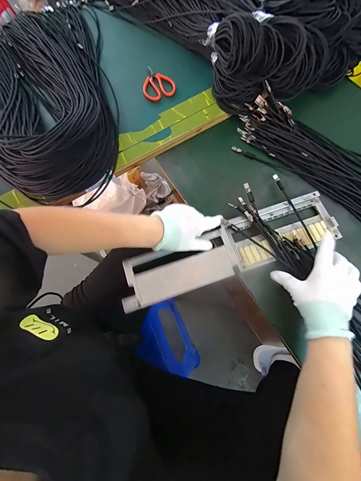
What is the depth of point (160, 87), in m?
0.517
